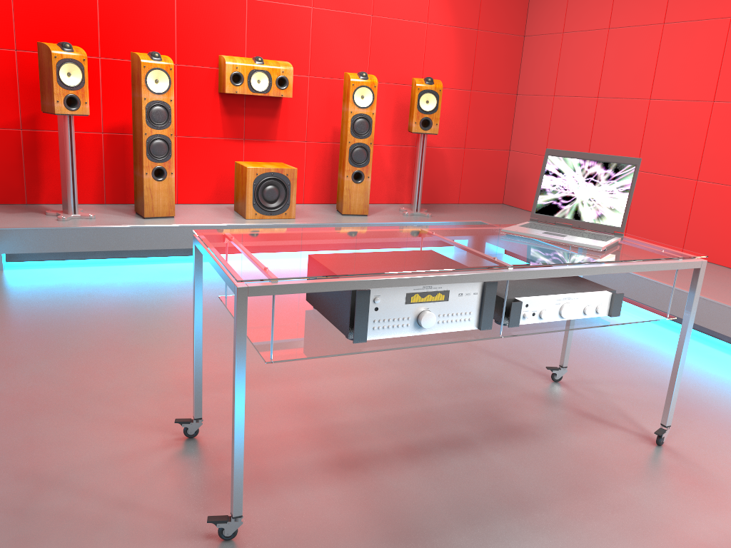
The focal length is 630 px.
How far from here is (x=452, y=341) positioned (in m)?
1.73

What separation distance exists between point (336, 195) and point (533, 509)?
377cm

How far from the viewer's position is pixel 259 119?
4.84 metres

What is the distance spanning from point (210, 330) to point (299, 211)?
1.99 meters

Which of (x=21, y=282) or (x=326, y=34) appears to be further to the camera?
(x=326, y=34)

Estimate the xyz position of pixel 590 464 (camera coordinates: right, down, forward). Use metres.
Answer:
(0.74, 0.63, 2.08)

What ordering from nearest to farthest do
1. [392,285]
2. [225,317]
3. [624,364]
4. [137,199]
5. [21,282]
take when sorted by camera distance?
[392,285] < [624,364] < [225,317] < [21,282] < [137,199]

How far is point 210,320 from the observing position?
10.2 feet

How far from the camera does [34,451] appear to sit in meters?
1.92

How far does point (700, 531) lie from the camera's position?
1775 mm

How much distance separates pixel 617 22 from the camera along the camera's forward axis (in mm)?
4678

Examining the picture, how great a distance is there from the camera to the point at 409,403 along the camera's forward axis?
7.90 feet

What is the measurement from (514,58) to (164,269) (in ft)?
11.9

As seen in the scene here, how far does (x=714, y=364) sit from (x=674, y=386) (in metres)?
1.06

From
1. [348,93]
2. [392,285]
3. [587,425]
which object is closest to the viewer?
[392,285]

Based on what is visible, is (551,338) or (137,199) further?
(137,199)

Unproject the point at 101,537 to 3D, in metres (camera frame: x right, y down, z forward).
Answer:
(-0.66, 0.66, 1.58)

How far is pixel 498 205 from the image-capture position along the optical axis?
19.3 feet

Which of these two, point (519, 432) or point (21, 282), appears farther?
point (21, 282)

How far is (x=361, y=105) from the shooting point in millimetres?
4599

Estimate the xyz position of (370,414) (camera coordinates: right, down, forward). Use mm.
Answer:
(19, 512, 2301)

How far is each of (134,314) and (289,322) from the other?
5.37ft

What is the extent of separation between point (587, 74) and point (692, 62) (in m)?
0.94
